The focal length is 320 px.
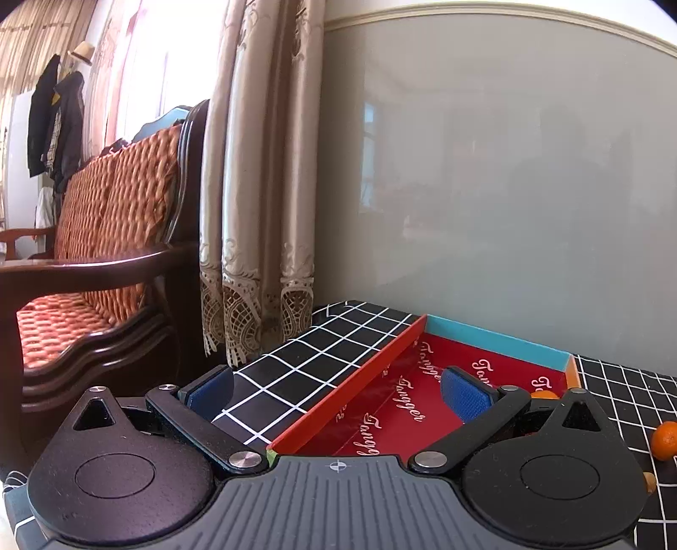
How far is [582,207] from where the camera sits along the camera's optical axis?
1.149 feet

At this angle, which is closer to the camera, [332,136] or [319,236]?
[332,136]

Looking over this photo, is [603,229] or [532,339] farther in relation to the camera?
[532,339]

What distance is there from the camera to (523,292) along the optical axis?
1.406ft

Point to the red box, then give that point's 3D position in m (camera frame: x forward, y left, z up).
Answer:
[347,402], at (0.210, -0.006, -0.077)

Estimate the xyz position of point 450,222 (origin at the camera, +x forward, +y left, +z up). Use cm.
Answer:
(47.0, -17.8, 11.0)

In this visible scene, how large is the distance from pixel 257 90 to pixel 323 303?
1.378ft

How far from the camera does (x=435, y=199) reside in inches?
18.69

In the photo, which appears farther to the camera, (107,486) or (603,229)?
(603,229)

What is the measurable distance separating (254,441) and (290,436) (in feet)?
0.268

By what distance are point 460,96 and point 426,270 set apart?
299mm

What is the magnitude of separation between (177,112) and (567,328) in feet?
3.196

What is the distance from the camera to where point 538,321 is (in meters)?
0.422

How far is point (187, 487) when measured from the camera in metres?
0.048

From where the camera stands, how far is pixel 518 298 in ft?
1.427

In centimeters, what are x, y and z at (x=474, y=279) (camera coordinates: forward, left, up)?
(46.8, -21.5, 2.0)

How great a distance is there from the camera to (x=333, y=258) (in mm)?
600

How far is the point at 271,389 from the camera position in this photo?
0.926 ft
